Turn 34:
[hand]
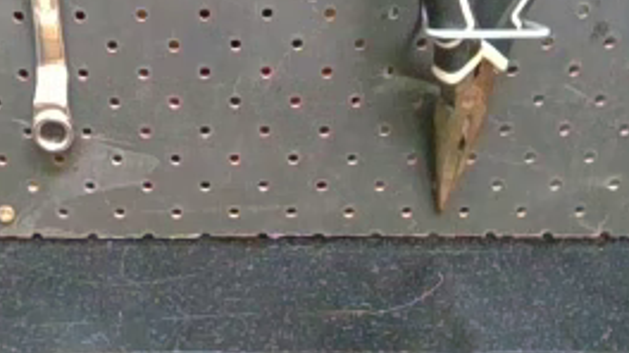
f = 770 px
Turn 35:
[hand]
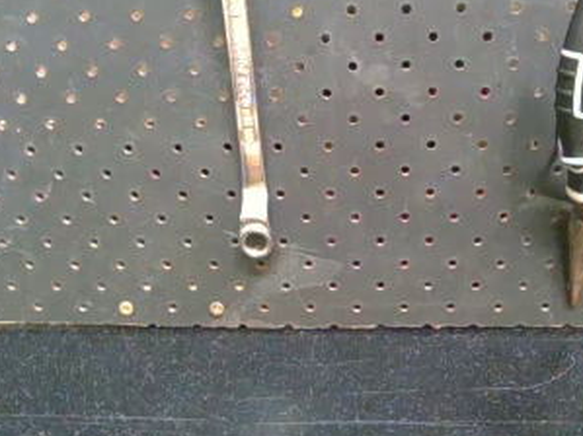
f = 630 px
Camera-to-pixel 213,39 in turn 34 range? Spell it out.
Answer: thirty-two centimetres
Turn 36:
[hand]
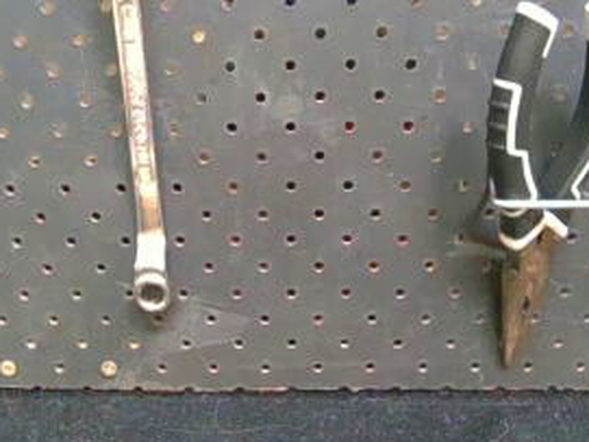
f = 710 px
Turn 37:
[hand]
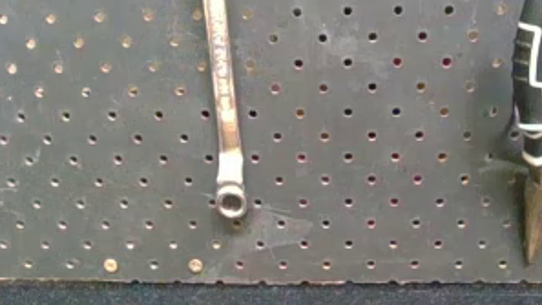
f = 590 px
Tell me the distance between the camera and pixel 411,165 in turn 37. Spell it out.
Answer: thirty-three centimetres
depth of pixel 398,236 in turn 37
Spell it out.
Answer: thirty-four centimetres
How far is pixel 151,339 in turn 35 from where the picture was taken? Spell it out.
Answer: thirty-seven centimetres
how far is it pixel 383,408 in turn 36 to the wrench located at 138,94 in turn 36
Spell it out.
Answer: nineteen centimetres
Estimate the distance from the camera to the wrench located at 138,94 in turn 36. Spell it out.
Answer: thirty-one centimetres
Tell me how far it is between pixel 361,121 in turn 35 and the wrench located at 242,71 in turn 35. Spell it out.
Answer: six centimetres
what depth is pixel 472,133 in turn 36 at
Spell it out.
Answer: thirty-two centimetres
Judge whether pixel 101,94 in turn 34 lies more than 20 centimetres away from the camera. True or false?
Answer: true
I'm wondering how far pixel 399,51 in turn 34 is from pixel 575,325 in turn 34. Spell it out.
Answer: thirteen centimetres
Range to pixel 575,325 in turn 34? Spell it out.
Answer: thirty-four centimetres
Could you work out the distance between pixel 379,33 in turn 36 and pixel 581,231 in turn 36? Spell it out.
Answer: thirteen centimetres
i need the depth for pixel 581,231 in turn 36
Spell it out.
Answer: thirty-four centimetres
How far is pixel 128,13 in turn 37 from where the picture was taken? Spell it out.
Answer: thirty-two centimetres
